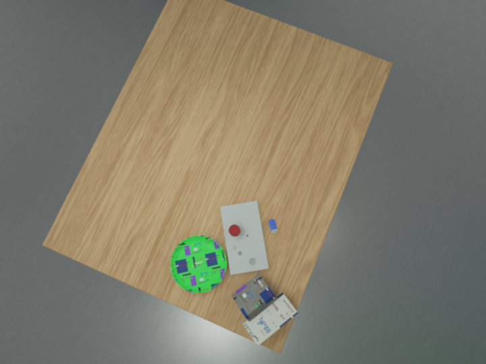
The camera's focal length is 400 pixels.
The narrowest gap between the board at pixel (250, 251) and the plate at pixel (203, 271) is 0.006 meters.
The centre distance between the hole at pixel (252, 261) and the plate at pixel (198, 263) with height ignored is 0.138 meters.
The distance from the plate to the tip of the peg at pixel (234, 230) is 0.027 meters.
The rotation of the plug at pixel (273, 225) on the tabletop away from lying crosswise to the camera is 76 degrees.
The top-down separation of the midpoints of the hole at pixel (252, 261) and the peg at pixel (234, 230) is 0.090 meters.
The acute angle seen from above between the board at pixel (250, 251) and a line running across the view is 81 degrees.
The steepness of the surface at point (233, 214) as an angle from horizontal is 0 degrees.
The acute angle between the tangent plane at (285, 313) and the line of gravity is 90 degrees.
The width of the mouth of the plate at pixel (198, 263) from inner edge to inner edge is 0.139 meters.
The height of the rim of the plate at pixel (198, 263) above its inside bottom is 0.010 meters.
